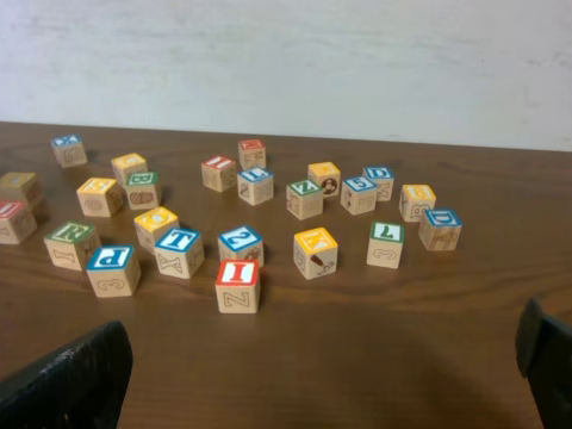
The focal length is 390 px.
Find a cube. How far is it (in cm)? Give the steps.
Pixel: (316, 248)
Edge pixels: (309, 230), (322, 274)
Size in the image = sqrt((322 - 309)**2 + (274 - 230)**2) = 46 px
Real size ~ 4.1 cm
Depth = focal length * real size / size in the image = 390 * 4.1 / 46 = 34.8 cm
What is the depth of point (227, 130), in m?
0.61
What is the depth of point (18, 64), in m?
0.56
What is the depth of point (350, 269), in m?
0.35
